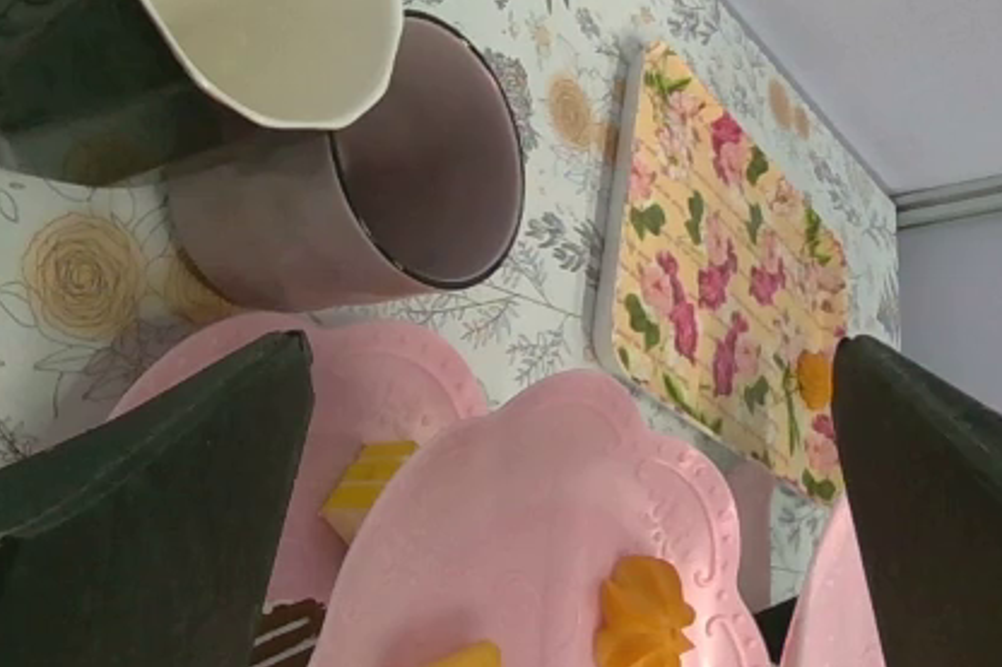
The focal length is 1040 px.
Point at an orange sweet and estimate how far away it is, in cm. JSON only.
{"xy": [644, 641], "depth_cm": 31.2}
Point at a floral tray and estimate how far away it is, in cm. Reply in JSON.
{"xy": [721, 299], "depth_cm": 64.1}
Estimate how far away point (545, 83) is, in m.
0.538
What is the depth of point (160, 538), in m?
0.095
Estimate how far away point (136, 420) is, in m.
0.106
